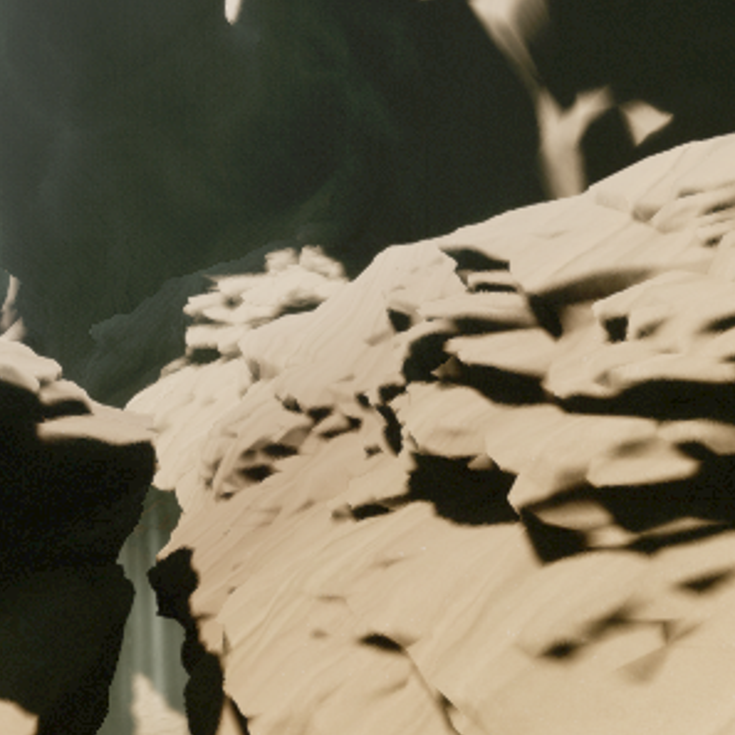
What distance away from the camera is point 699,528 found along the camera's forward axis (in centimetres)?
791

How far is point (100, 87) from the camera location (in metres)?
46.9

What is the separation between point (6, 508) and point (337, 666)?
221 inches

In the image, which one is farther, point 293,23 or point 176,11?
point 176,11

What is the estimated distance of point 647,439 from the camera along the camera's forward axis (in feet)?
28.2

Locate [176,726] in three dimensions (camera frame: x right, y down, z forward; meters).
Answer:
(-6.74, 12.69, 25.86)

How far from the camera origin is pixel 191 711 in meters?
10.2

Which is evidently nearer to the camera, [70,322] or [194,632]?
[194,632]

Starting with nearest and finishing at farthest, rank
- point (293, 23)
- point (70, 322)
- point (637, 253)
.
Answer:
point (637, 253)
point (293, 23)
point (70, 322)

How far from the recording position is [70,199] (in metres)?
53.1

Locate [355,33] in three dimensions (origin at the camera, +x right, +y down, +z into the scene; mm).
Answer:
(-729, -12364, 32470)

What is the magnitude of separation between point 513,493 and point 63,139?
5082cm

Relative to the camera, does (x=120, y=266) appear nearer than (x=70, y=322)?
Yes

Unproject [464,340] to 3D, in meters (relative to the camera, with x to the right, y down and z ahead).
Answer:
(1.30, -0.30, 11.64)

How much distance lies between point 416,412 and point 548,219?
4.21 meters

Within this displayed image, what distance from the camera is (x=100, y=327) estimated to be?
141 feet

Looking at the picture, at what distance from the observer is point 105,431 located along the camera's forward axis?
11.3 metres

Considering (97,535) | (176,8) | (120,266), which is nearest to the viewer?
(97,535)

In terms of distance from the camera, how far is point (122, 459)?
1180 cm

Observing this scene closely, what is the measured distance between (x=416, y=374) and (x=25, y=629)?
694cm

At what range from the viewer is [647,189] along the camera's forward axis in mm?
12353

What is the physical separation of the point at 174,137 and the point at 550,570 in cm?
3973

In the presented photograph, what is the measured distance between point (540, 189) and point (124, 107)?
96.5 ft
